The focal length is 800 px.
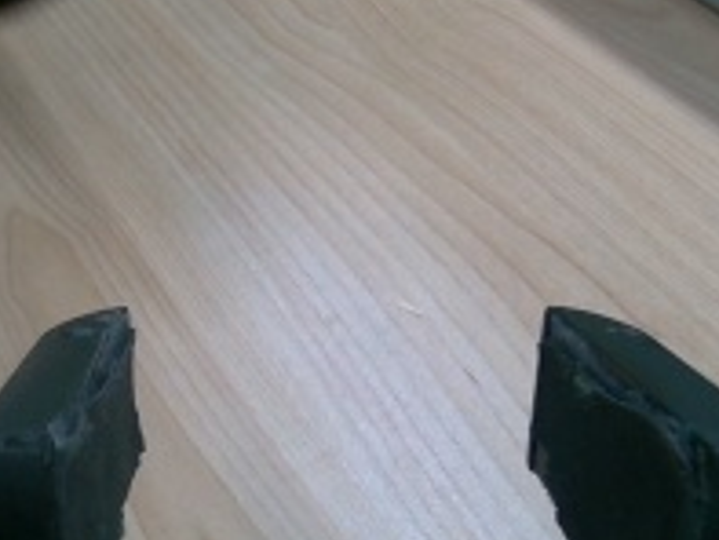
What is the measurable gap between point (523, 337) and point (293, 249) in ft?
0.229

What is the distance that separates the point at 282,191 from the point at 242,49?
7.0cm

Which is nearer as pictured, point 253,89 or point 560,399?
point 560,399

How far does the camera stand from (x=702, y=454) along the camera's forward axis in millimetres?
72

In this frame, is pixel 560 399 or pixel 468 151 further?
pixel 468 151

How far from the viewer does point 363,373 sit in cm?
21.1

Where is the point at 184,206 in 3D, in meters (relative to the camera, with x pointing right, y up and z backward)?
(-0.055, 0.020, -0.246)

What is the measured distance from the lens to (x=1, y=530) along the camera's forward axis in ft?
0.213

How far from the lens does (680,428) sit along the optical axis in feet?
0.244

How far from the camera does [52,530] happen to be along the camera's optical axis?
0.065m

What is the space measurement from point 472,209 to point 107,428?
0.179 metres

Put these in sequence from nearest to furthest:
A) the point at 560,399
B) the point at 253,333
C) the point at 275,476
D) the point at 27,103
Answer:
the point at 560,399 → the point at 275,476 → the point at 253,333 → the point at 27,103

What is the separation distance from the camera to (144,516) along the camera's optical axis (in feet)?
0.619

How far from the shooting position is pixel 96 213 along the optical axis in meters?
0.244

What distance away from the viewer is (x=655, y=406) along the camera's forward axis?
0.078m

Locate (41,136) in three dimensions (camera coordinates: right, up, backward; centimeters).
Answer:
(-10.9, 4.6, -26.4)

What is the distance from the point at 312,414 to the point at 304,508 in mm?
25

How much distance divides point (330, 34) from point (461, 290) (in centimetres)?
11.7

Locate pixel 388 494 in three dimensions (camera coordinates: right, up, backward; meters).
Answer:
(0.007, -0.055, -0.192)

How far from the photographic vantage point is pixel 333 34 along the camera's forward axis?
290mm

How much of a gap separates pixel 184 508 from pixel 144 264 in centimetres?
7.8

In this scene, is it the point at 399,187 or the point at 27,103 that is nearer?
the point at 399,187

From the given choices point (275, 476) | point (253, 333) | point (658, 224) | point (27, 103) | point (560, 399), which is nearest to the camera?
point (560, 399)
